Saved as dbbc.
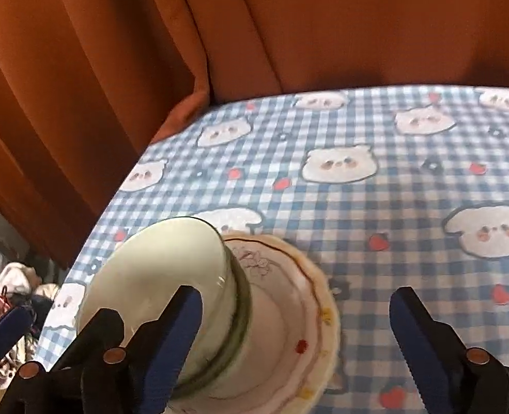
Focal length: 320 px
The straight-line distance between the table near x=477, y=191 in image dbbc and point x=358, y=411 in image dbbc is 0.285m.
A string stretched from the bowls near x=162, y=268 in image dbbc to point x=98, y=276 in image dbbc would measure 0.055m.
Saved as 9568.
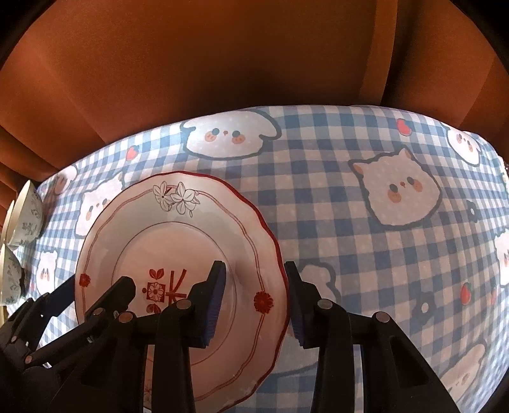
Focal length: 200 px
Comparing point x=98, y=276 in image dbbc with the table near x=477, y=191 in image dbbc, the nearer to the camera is point x=98, y=276 in image dbbc.
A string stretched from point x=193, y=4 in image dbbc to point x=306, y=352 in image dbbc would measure 0.522m.
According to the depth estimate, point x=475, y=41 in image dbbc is 0.398m from the camera.
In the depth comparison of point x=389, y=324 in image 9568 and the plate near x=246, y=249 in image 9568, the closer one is point x=389, y=324 in image 9568.
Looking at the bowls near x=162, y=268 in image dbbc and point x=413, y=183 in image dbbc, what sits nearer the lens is the bowls near x=162, y=268 in image dbbc.
